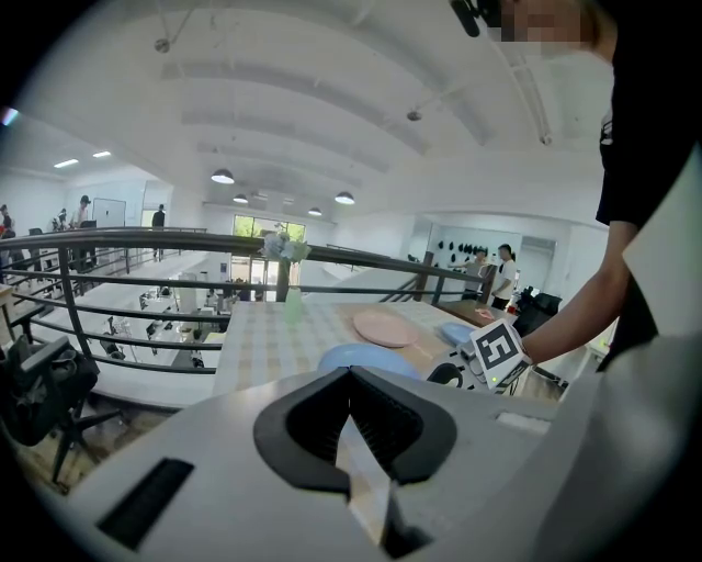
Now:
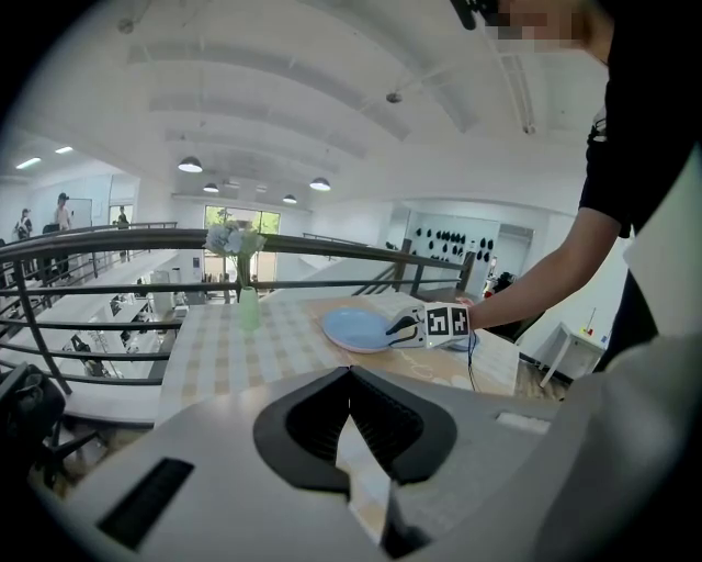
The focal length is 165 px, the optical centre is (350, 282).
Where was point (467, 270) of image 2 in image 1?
[489, 283]
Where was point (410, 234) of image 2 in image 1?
[432, 246]
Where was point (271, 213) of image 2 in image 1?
[296, 224]
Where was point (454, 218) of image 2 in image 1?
[476, 231]
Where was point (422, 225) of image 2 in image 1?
[444, 238]
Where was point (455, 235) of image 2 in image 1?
[477, 248]
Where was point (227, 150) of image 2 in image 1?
[257, 164]
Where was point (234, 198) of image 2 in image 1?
[262, 209]
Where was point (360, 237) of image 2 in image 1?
[382, 249]
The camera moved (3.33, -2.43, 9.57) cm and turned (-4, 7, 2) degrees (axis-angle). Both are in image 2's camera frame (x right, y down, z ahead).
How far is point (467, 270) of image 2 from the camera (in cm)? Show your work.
In image 1: (489, 283)
Lens distortion: too large to triangulate
Depth by eye ≈ 236.7 cm
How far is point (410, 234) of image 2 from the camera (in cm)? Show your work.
In image 1: (432, 246)
Lens distortion: small
Corrected for the turn = (432, 246) rotated by (4, -7, -2) degrees = (408, 233)
Shift in x = 408 − 410 = -2 px, too small to triangulate
Depth by eye ≈ 495.2 cm
